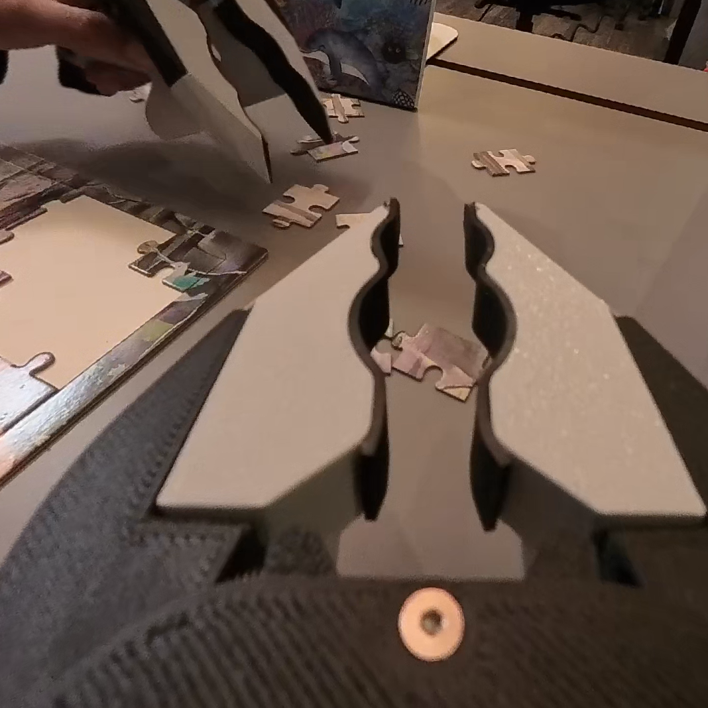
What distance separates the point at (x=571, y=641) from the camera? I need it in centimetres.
The distance from the camera to the point at (x=571, y=641) is 5.2 centimetres.
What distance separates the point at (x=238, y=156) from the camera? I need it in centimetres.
The distance from the camera to the point at (x=238, y=156) is 27.1 centimetres.
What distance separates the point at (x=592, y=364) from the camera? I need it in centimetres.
The distance from the camera to the point at (x=592, y=364) is 8.0 centimetres.
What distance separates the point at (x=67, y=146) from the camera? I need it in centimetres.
The distance from the camera to the point at (x=67, y=146) is 34.4 centimetres.
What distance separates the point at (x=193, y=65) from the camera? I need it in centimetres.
The distance from the camera to the point at (x=193, y=65) is 24.7 centimetres.
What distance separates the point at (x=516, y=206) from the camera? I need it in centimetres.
The distance from the camera to the point at (x=516, y=206) is 31.1 centimetres.
